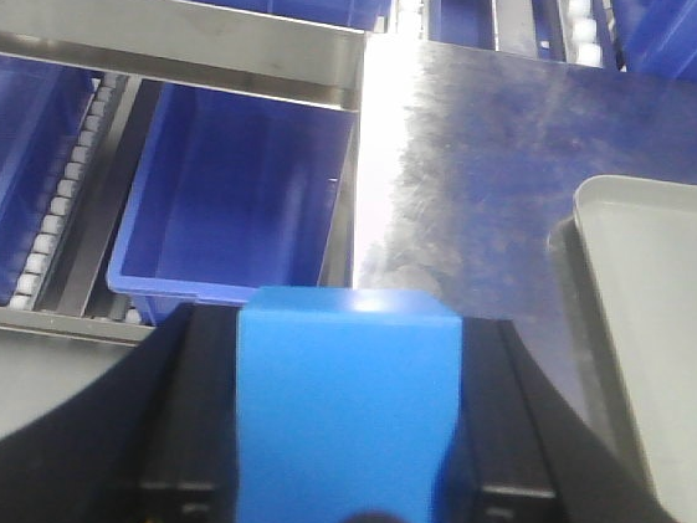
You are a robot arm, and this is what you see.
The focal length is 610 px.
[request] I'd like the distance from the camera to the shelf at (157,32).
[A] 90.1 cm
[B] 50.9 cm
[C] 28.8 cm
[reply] [B]
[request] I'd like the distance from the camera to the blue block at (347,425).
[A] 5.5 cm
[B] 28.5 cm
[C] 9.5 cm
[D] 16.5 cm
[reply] [C]
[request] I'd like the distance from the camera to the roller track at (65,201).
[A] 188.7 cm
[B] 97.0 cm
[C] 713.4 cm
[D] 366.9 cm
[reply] [B]
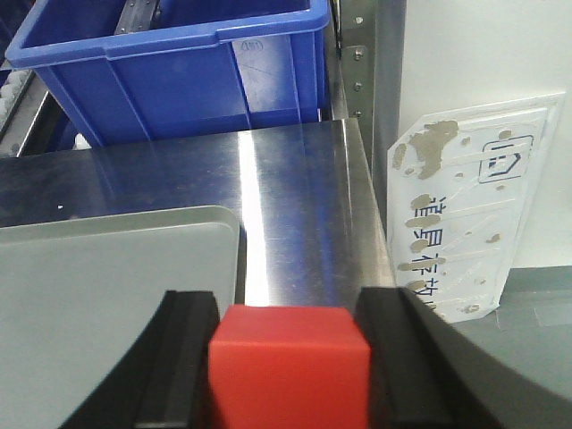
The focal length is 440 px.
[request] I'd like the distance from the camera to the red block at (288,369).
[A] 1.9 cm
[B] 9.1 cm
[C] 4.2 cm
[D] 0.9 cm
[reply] [B]
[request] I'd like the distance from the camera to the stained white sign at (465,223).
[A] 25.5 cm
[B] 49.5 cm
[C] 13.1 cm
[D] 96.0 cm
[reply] [D]
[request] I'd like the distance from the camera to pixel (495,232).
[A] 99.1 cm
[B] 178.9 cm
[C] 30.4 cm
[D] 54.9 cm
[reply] [A]
